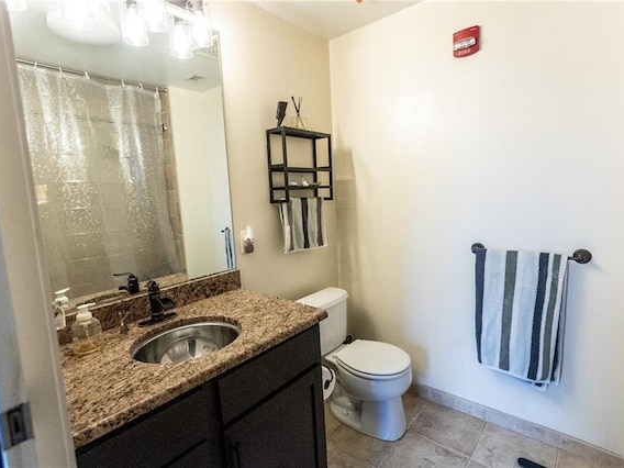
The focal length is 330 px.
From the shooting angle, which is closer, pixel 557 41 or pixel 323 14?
pixel 557 41

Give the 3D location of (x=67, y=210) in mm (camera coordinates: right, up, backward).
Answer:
(-863, 83, -1165)

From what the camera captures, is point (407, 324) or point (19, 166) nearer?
point (19, 166)

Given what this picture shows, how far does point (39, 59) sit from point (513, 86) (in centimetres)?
192

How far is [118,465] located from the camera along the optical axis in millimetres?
725

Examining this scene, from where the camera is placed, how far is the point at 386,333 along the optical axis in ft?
7.07

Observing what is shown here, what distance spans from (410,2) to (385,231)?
1.25 m

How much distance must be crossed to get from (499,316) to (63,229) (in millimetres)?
1913

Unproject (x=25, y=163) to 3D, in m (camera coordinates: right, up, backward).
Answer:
(-0.37, 0.09, -0.42)

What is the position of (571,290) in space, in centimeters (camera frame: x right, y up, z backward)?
(118, -26, -150)

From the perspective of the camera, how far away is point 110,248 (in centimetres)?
128

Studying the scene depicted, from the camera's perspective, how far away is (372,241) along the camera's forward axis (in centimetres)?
212

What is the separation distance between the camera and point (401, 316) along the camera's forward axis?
2.06 meters

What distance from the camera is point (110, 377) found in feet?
2.87

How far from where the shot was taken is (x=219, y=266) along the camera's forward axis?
1.62 m

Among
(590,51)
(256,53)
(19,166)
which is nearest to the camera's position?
(19,166)

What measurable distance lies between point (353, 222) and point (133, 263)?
133 cm

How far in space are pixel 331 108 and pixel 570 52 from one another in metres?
1.25

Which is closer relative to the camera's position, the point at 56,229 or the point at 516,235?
the point at 56,229

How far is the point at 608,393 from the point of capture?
146 centimetres

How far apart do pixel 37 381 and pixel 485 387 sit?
79.2 inches

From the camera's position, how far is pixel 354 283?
7.47 feet

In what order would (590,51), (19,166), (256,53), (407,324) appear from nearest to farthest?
(19,166)
(590,51)
(256,53)
(407,324)
